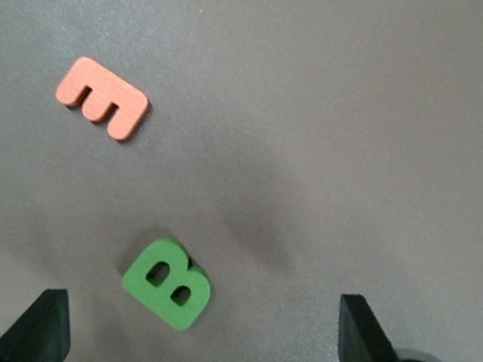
will need to grip the small green letter at pixel (x=176, y=297), how wide is it
Report lengths in metres. Roughly is fine. Just the number. 0.03
Depth estimate for the small green letter at pixel (x=176, y=297), please. Report lengths in metres. Roughly is fine. Just the number. 0.18
